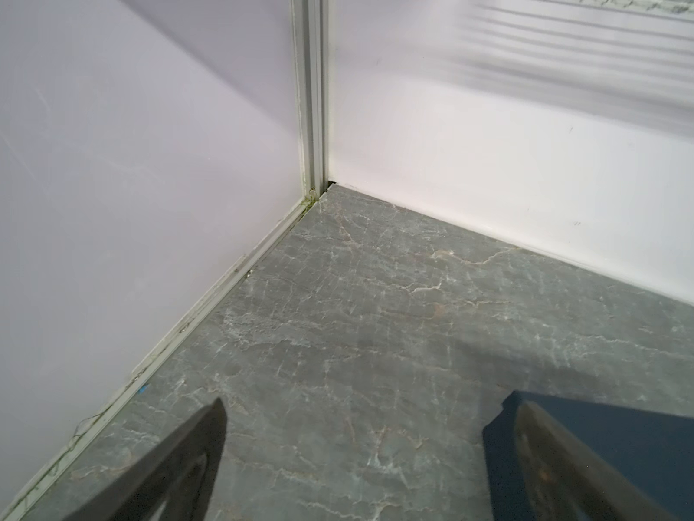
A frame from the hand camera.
Please tell me the depth of the point at (587,86) as seen from the camera. Answer in centimetres.
Answer: 30.3
Is the point at (232,76) nearer to the camera than the point at (33,189), or the other way round?
Answer: point at (33,189)
The point at (36,362) and the point at (643,162): which of them is farther from the lens?
Answer: point at (643,162)
Is it more than 47 cm from the camera to the point at (56,191)?
Answer: No
does the point at (358,32) exceed 81 cm in distance from the camera
Answer: No
I need the actual distance from the point at (36,362) to the point at (56,191), not the on-screen one. Answer in centimetres.
Answer: 11.3
